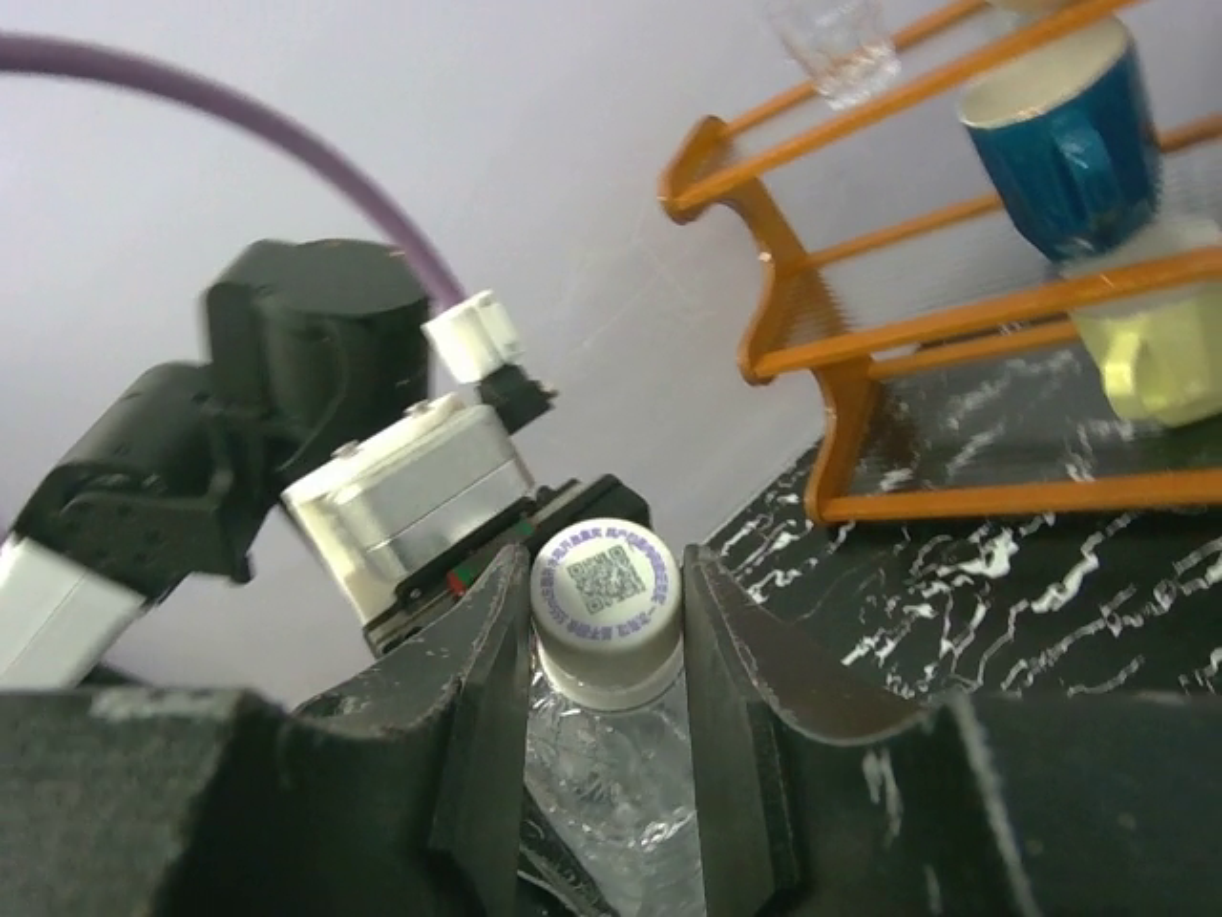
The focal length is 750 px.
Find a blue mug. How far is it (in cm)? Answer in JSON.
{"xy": [1058, 123], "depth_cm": 36.7}
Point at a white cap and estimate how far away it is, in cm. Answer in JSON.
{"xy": [604, 577], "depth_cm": 13.4}
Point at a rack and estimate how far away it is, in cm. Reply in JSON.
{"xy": [799, 329], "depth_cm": 59.6}
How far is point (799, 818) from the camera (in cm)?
6.1
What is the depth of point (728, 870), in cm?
9.9
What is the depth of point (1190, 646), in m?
0.416
